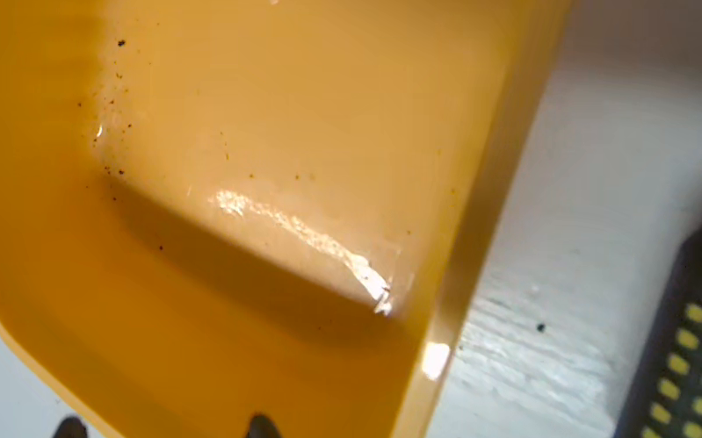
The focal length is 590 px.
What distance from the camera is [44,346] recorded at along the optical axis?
0.180 m

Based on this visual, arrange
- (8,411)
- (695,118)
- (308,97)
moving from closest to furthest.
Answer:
(695,118)
(308,97)
(8,411)

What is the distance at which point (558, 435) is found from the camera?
0.200 m

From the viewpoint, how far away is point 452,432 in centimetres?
21.1

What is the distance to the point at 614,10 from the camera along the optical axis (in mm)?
163

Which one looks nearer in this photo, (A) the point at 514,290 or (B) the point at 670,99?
(B) the point at 670,99

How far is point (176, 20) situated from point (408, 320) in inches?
4.65

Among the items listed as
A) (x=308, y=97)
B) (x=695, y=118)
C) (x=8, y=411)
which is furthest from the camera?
(x=8, y=411)

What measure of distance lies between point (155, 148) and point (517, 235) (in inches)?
4.72

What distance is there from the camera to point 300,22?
18.4 cm

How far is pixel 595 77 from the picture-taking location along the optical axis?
16.9 centimetres

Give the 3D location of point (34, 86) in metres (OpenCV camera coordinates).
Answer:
(-0.111, -0.042, 0.187)

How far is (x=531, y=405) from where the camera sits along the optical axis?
0.200 m

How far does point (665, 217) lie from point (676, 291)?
0.020m

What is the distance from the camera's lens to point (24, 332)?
178 millimetres

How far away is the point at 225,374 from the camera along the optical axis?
0.194 meters

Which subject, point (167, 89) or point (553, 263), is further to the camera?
point (167, 89)

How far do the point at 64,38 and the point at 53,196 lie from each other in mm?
58

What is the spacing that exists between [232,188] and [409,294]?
0.064 meters

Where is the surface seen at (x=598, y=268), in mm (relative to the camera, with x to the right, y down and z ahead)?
(58, 9, 183)

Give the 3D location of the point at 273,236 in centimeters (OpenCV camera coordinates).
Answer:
(-2.7, 0.6, 20.9)

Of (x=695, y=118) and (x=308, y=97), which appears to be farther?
(x=308, y=97)

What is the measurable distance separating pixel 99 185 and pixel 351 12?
0.118 m
